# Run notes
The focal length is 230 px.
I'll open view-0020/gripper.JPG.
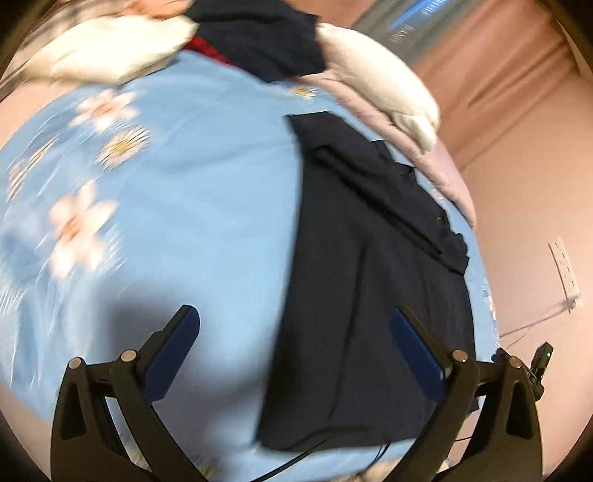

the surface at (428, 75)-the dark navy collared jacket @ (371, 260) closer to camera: The dark navy collared jacket @ (371, 260)
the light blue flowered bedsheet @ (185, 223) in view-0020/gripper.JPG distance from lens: 19.6 centimetres
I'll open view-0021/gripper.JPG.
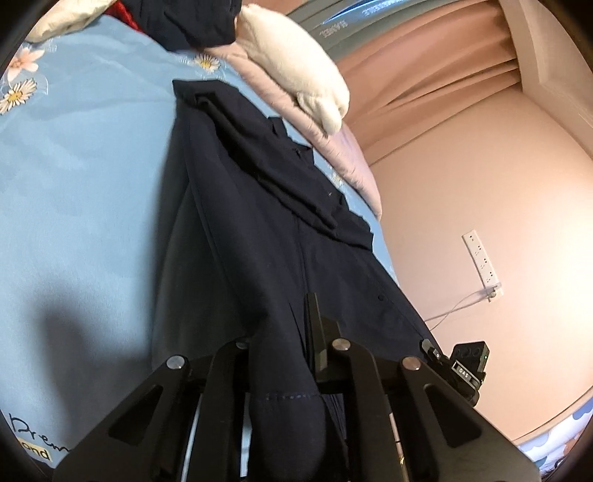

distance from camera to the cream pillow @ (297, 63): 48.4 centimetres
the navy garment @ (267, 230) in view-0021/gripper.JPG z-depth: 28.9 centimetres
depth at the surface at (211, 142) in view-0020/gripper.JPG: 24.9 centimetres
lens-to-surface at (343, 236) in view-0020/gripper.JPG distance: 30.2 centimetres
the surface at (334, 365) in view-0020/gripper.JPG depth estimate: 20.4 centimetres
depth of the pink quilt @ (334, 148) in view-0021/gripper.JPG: 76.1 centimetres
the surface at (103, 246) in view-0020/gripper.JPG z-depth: 14.6 centimetres
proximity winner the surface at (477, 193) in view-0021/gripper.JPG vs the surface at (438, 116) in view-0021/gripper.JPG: The surface at (477, 193) in view-0021/gripper.JPG
